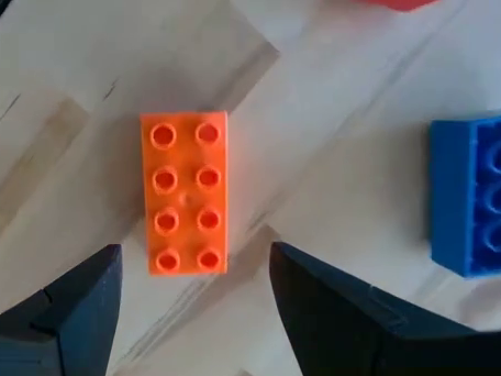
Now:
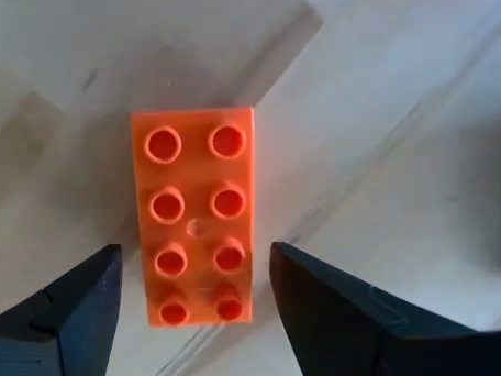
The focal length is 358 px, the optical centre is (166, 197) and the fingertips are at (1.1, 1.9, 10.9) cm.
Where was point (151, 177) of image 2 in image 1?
[154, 159]
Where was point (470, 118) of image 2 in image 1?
[390, 124]
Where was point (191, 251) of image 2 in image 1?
[181, 214]
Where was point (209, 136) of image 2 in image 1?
[196, 131]
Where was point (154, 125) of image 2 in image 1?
[157, 122]
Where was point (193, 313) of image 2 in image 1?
[182, 263]
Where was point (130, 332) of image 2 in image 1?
[133, 283]
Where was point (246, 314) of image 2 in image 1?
[222, 265]
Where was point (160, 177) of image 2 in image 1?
[161, 159]
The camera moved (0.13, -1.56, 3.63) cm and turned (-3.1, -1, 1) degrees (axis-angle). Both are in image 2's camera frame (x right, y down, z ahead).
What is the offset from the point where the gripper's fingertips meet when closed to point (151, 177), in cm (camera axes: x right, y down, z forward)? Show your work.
Same point in image 1: (154, 159)
Lens distortion: small
Corrected for the turn = (154, 159) rotated by (3.1, 1, -1) degrees = (159, 139)
Parallax in y = 139 - 177 = -38 px
Pixels from centre = 139 - 197 = -58 px
Depth = (focal length * move down - pixels from centre * move ahead) / parallax = (358 * (-1.56) - (-58) * 3.63) / (-38) = (-558.48 - (-210.54)) / (-38) = -347.94 / (-38) = 9.2 cm
Right of the camera = (x - centre x) * depth / focal length = (151 - 166) * 9.2 / 358 = -0.4 cm
Down from the camera = (y - centre y) * depth / focal length = (177 - 197) * 9.2 / 358 = -0.5 cm
Offset = (right, down, depth) - fingertips = (-0.4, -0.5, 9.2) - (1.1, 1.9, 10.9) = (-1.5, -2.4, -1.7) cm
Would closing now pinch that exact spot? no
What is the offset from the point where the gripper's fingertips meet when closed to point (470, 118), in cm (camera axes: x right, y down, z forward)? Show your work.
Same point in image 1: (390, 124)
Lens distortion: small
Corrected for the turn = (390, 124) rotated by (3.1, 1, -1) degrees = (400, 99)
Parallax in x = 400 - 470 = -70 px
Pixels from centre = 400 - 166 = 234 px
Depth = (focal length * move right - pixels from centre * move ahead) / parallax = (358 * 0.13 - 234 * 3.63) / (-70) = (46.54 - 849.42) / (-70) = -802.88 / (-70) = 11.5 cm
Right of the camera = (x - centre x) * depth / focal length = (470 - 166) * 11.5 / 358 = 9.8 cm
Down from the camera = (y - centre y) * depth / focal length = (118 - 197) * 11.5 / 358 = -2.5 cm
Offset = (right, down, depth) - fingertips = (9.8, -2.5, 11.5) - (1.1, 1.9, 10.9) = (8.7, -4.4, 0.6) cm
Would closing now pinch that exact spot? no
